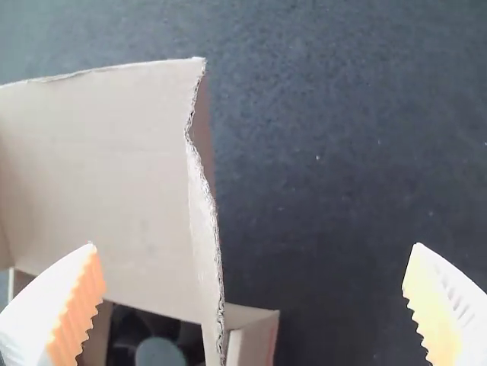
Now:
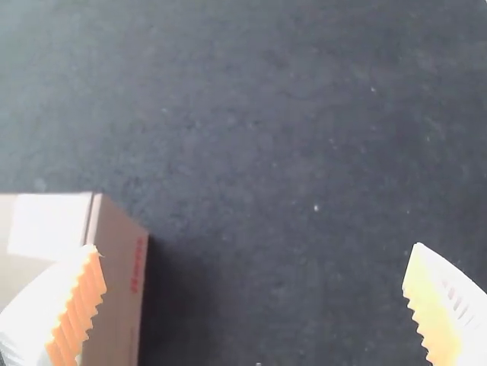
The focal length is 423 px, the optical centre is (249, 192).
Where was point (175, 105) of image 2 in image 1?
[335, 153]
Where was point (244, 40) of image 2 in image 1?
[429, 67]
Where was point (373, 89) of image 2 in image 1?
out of view
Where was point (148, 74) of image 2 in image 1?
[295, 89]
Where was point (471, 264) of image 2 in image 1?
out of view
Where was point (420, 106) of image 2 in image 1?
out of view
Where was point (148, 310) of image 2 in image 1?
out of view
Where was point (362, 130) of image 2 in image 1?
out of view
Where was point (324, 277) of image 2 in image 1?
out of view
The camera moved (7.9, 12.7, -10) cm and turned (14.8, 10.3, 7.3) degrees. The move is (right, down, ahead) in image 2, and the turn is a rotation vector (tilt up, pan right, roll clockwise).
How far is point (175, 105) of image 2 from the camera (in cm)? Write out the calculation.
Match in image 1: (335, 153)
Lens distortion: small
Corrected for the turn = (335, 153) rotated by (-14.8, -10.3, -7.3) degrees = (259, 257)
Parallax in y = 257 − 105 = 152 px
Pixels from centre = 257 − 192 = 65 px
Depth = (focal length × move down − pixels from centre × move ahead) / parallax = (423 × 12.7 − 65 × (-10)) / 152 = (5372.1 − (-650)) / 152 = 6022.1 / 152 = 39.6 cm
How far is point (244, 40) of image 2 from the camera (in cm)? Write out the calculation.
Match in image 1: (429, 67)
Lens distortion: too large to triangulate
Estimated depth ≈ 41.3 cm
